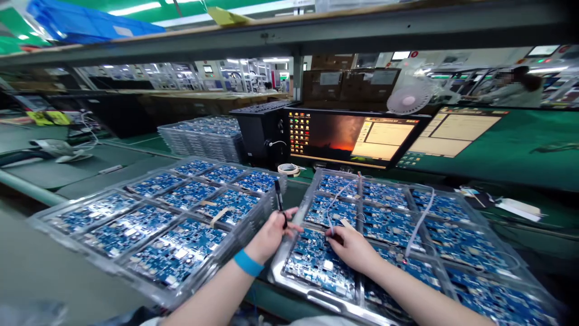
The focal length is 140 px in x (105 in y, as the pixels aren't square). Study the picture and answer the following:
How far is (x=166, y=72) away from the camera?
13.926ft

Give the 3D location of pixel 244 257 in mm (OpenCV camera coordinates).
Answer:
(-85, 212, 243)

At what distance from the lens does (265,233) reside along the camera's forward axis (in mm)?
249

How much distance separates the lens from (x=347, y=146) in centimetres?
56.7

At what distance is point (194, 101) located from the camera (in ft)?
3.77

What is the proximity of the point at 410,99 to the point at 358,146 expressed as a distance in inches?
9.05

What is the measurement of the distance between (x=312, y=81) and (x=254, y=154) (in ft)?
2.04

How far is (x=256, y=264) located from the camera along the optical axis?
243 millimetres

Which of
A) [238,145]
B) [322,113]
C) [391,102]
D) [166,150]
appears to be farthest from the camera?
[166,150]

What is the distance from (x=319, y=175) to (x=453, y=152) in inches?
18.41

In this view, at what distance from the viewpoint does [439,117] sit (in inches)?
16.23

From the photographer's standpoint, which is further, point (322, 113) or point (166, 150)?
point (166, 150)

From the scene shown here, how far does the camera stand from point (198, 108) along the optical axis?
116.3 cm

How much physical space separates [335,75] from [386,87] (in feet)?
0.90

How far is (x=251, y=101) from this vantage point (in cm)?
110.3

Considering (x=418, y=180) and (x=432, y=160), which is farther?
(x=418, y=180)

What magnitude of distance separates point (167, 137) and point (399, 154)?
1130mm

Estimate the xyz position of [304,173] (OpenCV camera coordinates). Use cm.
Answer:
(4.5, 6.9, 70.3)

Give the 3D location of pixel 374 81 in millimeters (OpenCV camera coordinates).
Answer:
(394, -539, 714)

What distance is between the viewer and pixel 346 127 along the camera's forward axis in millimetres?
506

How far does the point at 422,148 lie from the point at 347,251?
512 mm

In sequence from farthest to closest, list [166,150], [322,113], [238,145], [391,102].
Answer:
[166,150] → [238,145] → [322,113] → [391,102]

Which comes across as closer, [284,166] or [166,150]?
[284,166]
